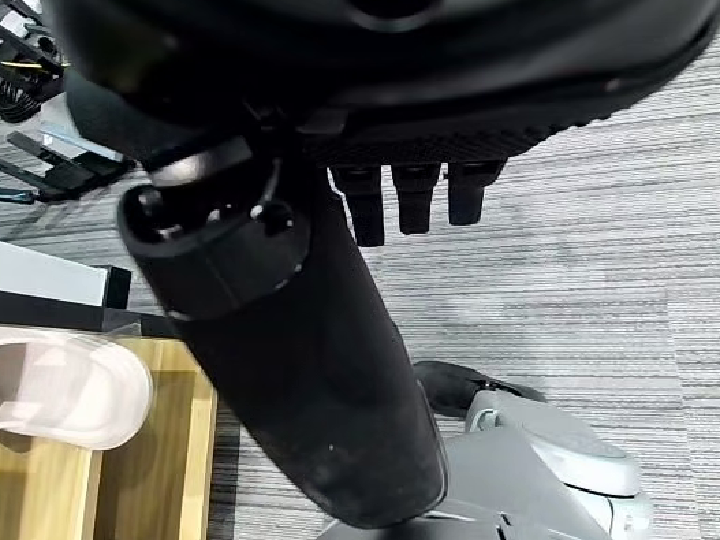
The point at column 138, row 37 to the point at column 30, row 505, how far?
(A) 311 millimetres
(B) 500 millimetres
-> B
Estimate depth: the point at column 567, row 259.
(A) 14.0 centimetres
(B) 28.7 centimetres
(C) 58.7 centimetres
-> C
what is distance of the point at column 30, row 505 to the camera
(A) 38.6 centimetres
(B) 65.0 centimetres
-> A
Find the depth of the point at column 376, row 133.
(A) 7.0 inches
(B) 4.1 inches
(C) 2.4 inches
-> C
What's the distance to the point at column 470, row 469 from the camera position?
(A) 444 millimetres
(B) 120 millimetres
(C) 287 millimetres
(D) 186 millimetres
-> D
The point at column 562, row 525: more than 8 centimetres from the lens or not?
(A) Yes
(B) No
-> A
